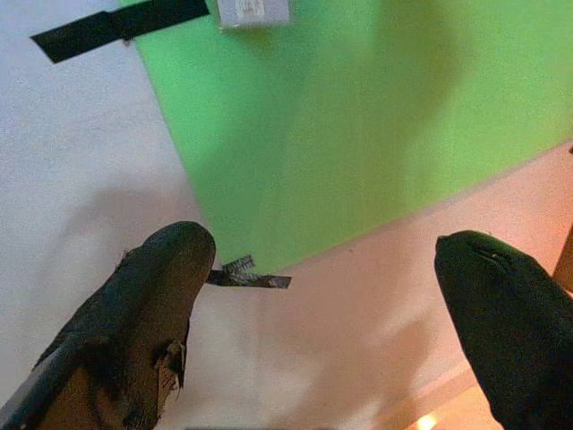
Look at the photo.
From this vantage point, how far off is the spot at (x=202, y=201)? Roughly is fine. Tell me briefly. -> It's 31 cm away.
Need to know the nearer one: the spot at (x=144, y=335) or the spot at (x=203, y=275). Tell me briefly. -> The spot at (x=144, y=335) is closer.
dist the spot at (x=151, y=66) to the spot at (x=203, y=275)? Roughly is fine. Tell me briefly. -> The distance is about 20 cm.
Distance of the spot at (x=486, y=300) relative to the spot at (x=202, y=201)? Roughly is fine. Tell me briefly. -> About 26 cm.
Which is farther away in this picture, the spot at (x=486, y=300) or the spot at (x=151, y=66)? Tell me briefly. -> My answer is the spot at (x=151, y=66).
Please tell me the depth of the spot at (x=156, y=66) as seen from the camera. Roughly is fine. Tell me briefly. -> 25 cm or so.
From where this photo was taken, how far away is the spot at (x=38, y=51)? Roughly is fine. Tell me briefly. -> It's about 22 cm away.
